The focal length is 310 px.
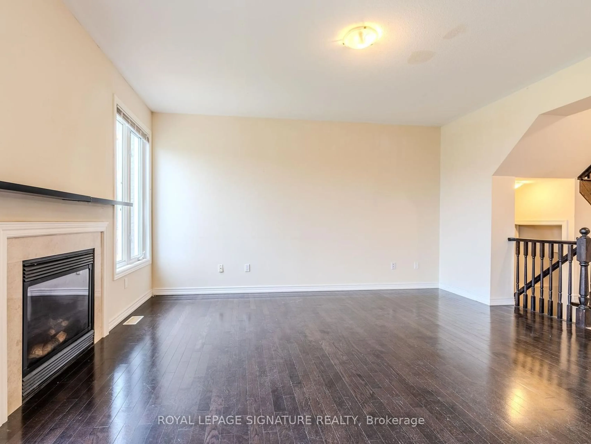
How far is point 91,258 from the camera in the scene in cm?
276

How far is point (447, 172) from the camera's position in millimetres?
5225

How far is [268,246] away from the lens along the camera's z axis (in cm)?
492

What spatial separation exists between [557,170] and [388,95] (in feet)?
8.83

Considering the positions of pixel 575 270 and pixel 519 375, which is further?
pixel 575 270

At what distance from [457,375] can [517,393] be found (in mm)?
358

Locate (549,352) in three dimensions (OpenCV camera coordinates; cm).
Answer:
(223, 115, 273)

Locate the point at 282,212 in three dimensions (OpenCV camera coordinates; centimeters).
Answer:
(-21, -15, 495)

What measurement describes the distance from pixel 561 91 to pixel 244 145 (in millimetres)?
3963

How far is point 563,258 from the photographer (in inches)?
158

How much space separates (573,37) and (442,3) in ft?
4.56

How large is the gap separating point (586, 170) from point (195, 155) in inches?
227

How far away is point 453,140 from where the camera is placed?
16.7ft

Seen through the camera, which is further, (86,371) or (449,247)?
(449,247)

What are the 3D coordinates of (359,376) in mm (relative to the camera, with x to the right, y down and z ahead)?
(472, 1147, 2285)

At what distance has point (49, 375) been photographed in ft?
7.08

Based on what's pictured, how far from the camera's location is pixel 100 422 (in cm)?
173

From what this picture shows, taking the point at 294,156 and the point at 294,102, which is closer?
the point at 294,102

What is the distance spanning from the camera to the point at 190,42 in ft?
9.13

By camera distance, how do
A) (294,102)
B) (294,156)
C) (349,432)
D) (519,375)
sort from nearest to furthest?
1. (349,432)
2. (519,375)
3. (294,102)
4. (294,156)

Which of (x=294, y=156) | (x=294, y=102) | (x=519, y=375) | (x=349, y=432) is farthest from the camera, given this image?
(x=294, y=156)

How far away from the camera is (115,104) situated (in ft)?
10.7

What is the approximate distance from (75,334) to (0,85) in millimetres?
1913
